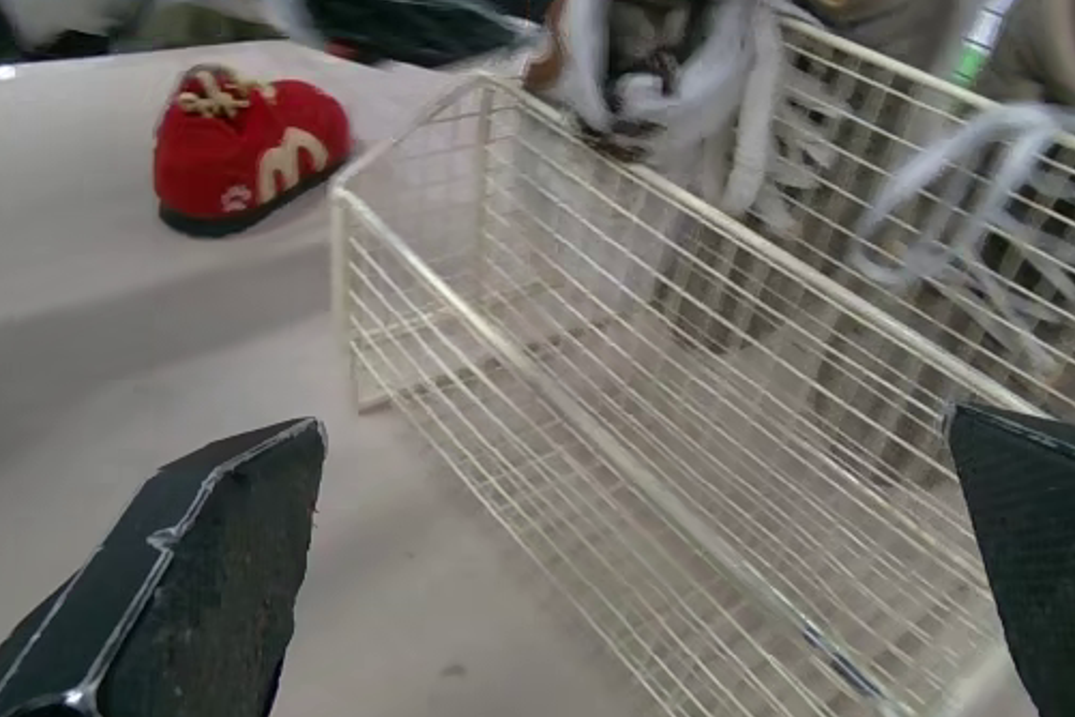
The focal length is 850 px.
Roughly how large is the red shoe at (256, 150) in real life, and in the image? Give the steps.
Real size ≈ 10.8 cm
Endpoints: (155, 150), (350, 150)
Size in the image = 350 - 155 = 195 px
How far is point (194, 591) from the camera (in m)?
0.069
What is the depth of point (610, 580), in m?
0.289
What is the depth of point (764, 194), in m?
0.309
